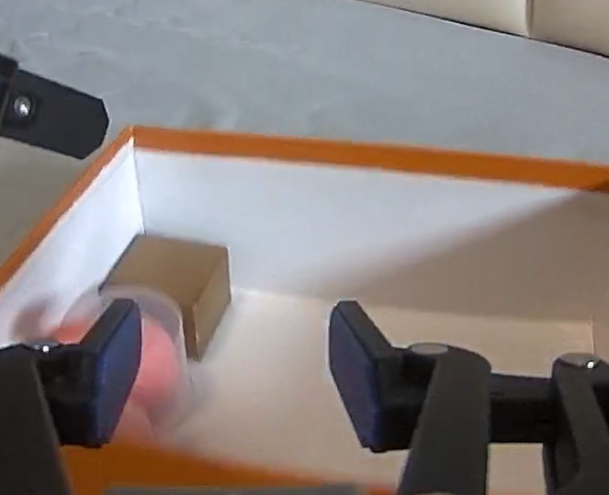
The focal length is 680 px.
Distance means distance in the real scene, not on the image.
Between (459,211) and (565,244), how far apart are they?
0.220 feet

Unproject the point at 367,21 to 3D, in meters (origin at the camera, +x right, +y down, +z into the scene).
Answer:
(0.089, -0.303, 0.897)

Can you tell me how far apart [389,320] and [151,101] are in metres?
0.391

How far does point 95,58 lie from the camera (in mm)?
801

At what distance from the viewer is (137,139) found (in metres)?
0.398

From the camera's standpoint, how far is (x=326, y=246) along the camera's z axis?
0.417 m

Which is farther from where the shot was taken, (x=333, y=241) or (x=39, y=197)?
(x=39, y=197)

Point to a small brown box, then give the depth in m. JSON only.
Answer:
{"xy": [184, 272], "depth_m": 0.402}

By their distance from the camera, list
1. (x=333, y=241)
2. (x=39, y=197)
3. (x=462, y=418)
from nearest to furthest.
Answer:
(x=462, y=418)
(x=333, y=241)
(x=39, y=197)

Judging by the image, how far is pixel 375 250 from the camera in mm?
412

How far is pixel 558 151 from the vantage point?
0.618 metres

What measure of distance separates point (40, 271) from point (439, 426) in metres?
0.278

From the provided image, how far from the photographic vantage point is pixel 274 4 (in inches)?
37.40

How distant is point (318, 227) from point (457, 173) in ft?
0.295

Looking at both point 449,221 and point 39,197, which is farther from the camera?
point 39,197

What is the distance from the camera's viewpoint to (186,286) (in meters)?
0.392

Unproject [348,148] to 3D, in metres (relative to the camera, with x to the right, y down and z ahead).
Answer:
(0.024, -0.054, 0.375)

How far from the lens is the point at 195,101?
27.34 inches
